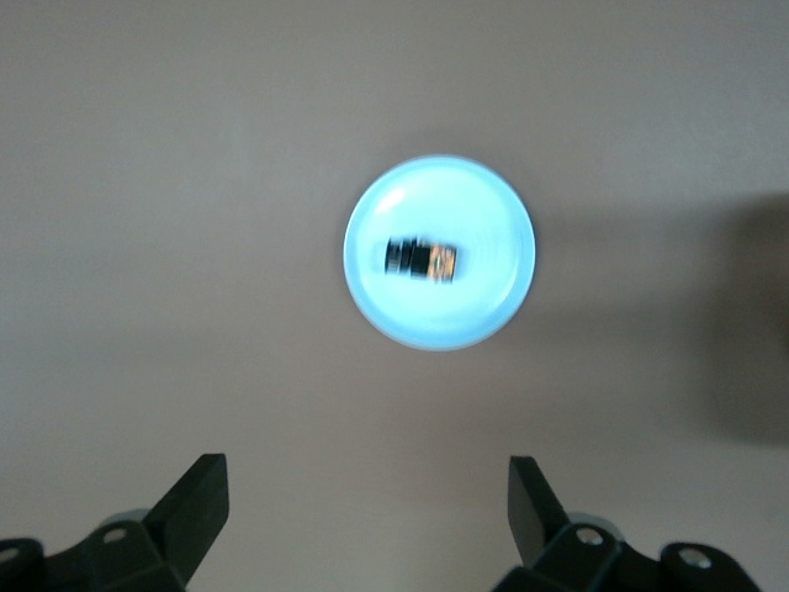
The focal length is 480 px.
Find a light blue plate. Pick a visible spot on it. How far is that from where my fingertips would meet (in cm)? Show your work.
Where the fingertips would meet: pixel (368, 482), depth: about 16.4 cm
Light blue plate: pixel (448, 200), depth: about 46.2 cm
Ahead = object depth - fingertip depth = 46.2 - 16.4 = 29.8 cm
Right of the fingertips: about 5.8 cm
Down from the fingertips: about -16.0 cm
Straight-line distance = sqrt(ahead^2 + right^2 + down^2) = sqrt(29.8^2 + 5.8^2 + (-16.0)^2) = 34.3 cm
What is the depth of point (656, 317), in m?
0.48
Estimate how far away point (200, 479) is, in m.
0.13
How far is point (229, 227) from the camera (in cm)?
49.6
